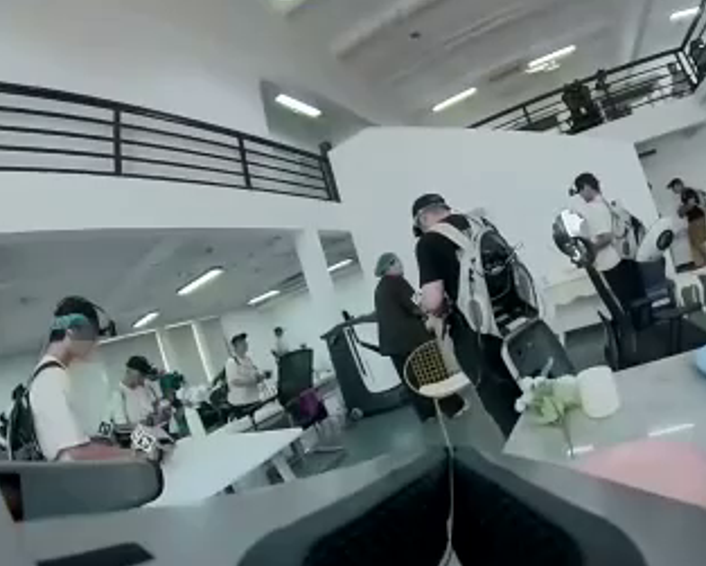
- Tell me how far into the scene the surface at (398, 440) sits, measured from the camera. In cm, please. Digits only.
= 273.9
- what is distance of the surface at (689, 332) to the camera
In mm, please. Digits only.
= 1243
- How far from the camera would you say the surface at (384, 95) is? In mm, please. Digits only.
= 7639
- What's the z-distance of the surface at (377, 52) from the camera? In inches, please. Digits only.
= 250.1
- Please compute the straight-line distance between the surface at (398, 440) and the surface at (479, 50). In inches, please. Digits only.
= 311.9
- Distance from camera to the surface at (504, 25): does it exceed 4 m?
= yes
